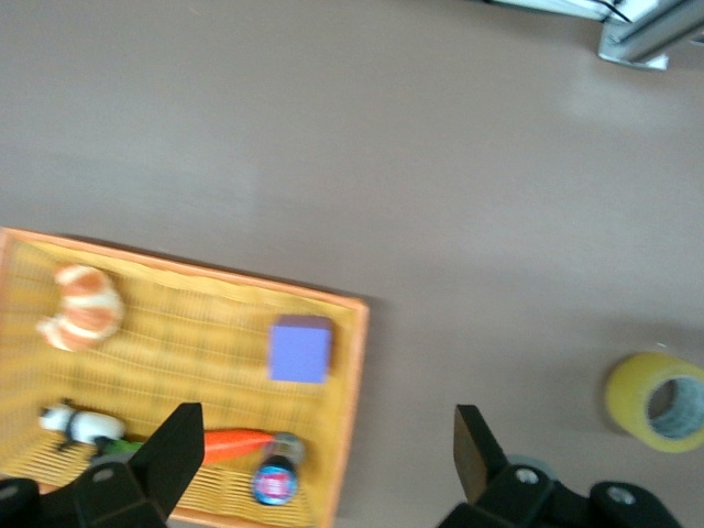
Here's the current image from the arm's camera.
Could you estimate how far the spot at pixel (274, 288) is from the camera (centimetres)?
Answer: approx. 45.2 cm
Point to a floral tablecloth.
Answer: floral tablecloth not visible
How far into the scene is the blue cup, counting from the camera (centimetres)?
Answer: not visible
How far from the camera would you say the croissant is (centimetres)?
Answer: approx. 45.5 cm
